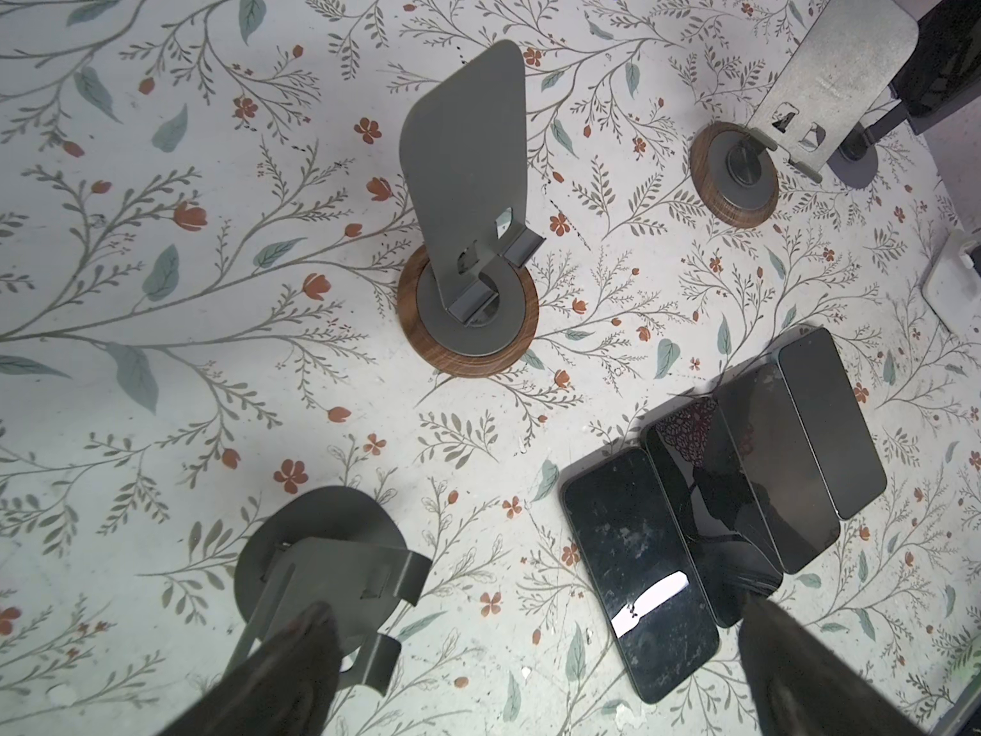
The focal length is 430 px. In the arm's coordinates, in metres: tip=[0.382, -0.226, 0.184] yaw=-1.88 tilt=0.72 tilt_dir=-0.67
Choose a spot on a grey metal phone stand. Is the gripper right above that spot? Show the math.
Grey metal phone stand: at (329, 553)
Going straight down, the gripper lands at: (454, 530)
Error right in the picture ~ -0.056 m
Error up in the picture ~ 0.003 m
Picture right, in the arm's axes = (cos(yaw), sin(yaw)) = (cos(-1.88), sin(-1.88)) = (-0.304, -0.953)
Picture up, in the arm's axes = (-sin(yaw), cos(yaw)) = (0.953, -0.304)
Move = error right * picture right + error up * picture up = -0.056 * (-0.304, -0.953) + 0.003 * (0.953, -0.304) = (0.020, 0.052) m
Goal = tip + move = (0.382, -0.226) + (0.020, 0.052) = (0.402, -0.174) m
Length of the move = sqrt(0.020**2 + 0.052**2) = 0.056 m
Lined up (within 0.02 m)? 0.056 >= 0.02, so no
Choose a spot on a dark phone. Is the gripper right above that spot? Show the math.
Dark phone: at (637, 558)
Going straight down, the gripper lands at: (454, 530)
Error right in the picture ~ 0.121 m
Error up in the picture ~ -0.022 m
Picture right, in the arm's axes = (cos(yaw), sin(yaw)) = (cos(-1.88), sin(-1.88)) = (-0.304, -0.953)
Picture up, in the arm's axes = (-sin(yaw), cos(yaw)) = (0.953, -0.304)
Move = error right * picture right + error up * picture up = 0.121 * (-0.304, -0.953) + (-0.022) * (0.953, -0.304) = (-0.058, -0.109) m
Goal = tip + move = (0.382, -0.226) + (-0.058, -0.109) = (0.324, -0.335) m
Length of the move = sqrt((-0.058)**2 + (-0.109)**2) = 0.123 m
Lined up (within 0.02 m)? 0.123 >= 0.02, so no
